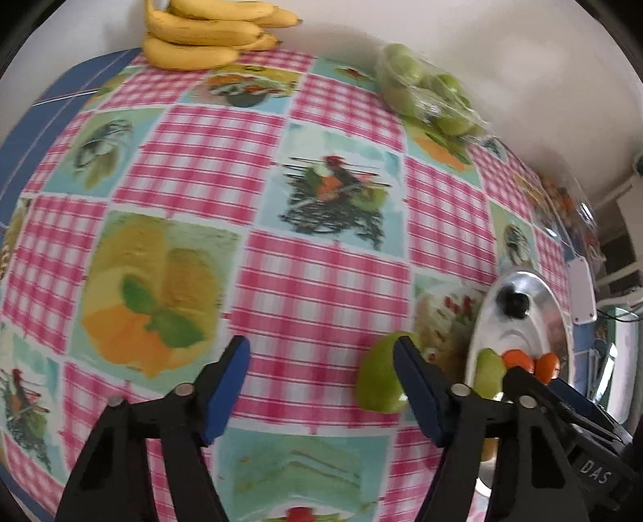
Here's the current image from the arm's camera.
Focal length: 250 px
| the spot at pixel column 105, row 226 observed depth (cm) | 13.6 |
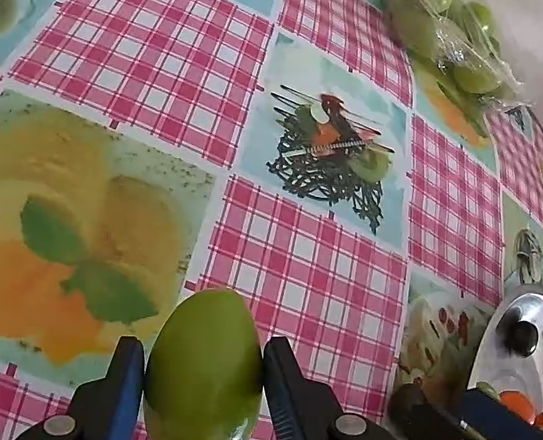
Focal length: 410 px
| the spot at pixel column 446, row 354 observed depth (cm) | 23.8 |
